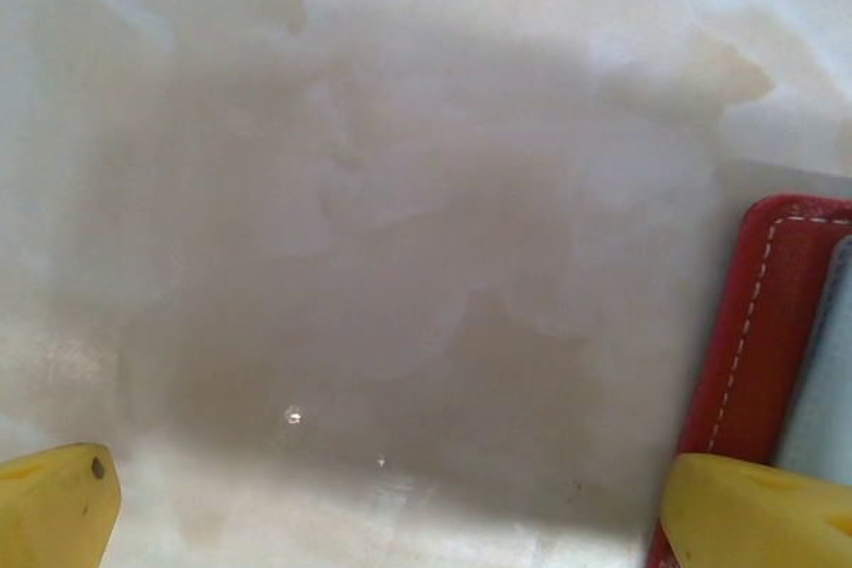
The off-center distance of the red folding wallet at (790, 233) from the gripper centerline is 59 millimeters to the right.
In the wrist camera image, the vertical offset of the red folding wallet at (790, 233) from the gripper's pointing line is 41 millimeters up.
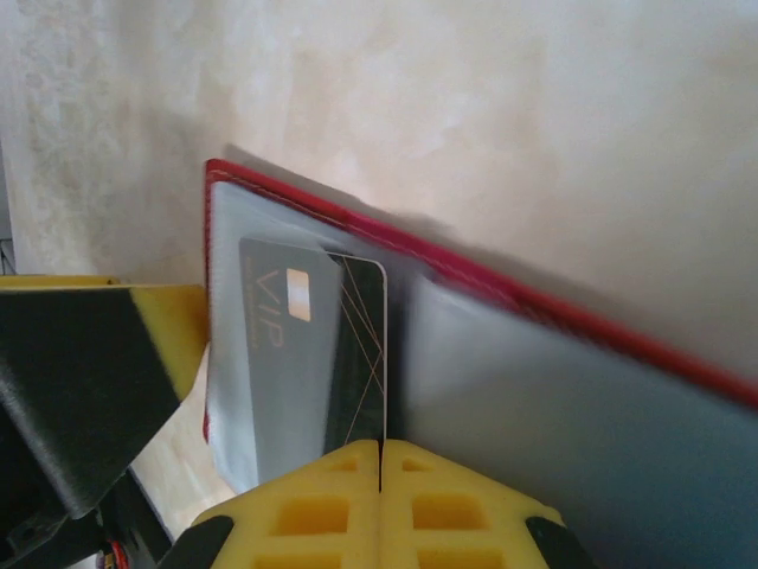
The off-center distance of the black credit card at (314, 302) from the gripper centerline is 16 millimeters to the left.
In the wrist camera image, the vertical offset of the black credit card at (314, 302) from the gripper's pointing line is 21 millimeters up.
